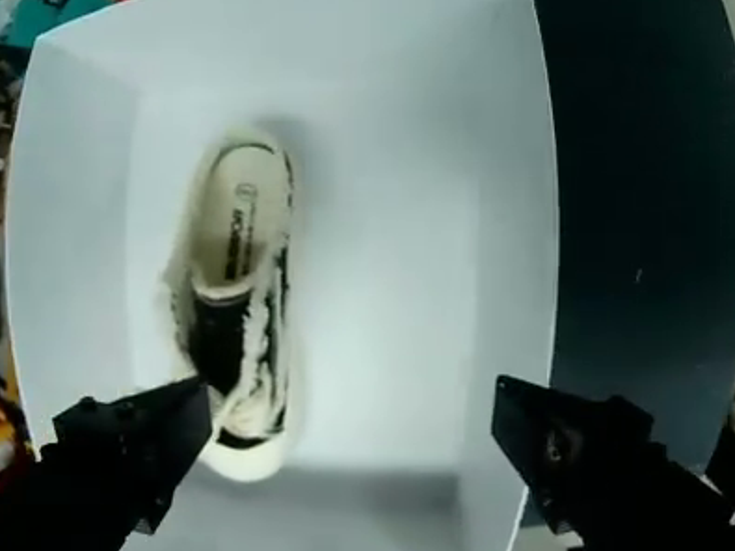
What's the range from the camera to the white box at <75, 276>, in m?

0.228 meters

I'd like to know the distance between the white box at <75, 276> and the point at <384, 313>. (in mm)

235 millimeters

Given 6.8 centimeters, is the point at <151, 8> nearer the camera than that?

Nope

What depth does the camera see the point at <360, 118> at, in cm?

28.3 centimeters

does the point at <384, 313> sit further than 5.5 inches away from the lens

Yep

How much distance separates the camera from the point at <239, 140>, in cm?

25.3 centimeters

